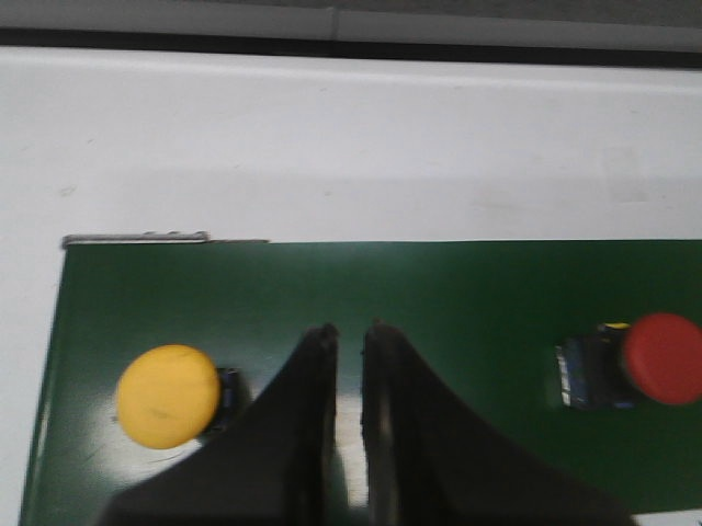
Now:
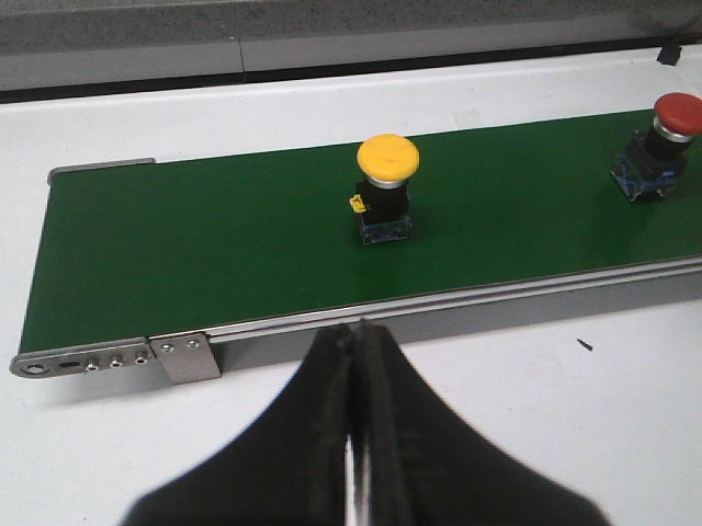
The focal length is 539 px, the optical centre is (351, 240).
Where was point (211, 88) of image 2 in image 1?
[284, 60]
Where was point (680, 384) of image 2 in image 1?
out of view
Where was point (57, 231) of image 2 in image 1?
[73, 344]
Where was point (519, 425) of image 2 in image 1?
out of view
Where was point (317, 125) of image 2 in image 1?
[420, 144]
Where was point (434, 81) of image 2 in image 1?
[586, 90]
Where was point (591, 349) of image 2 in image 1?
out of view
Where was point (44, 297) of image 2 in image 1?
[54, 459]
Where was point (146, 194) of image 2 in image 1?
[195, 294]
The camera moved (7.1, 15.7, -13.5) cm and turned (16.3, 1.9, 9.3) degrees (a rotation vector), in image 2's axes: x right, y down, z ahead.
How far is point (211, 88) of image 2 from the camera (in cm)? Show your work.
Match in image 1: (284, 60)
Lens distortion: small
Corrected for the turn = (284, 60) rotated by (-16.3, -1.9, -9.3) degrees = (254, 232)
Disparity in y = 232 - 88 = 144 px
Pixels from centre = 232 - 240 = -8 px
Depth = (focal length * move down - pixels from centre * move ahead) / disparity = (539 * 15.7 - (-8) * (-13.5)) / 144 = (8462.3 - 108) / 144 = 8354.3 / 144 = 58.0 cm
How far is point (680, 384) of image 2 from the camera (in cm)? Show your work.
Match in image 1: out of view, so can't triangulate
Estimated depth ~ 40.4 cm
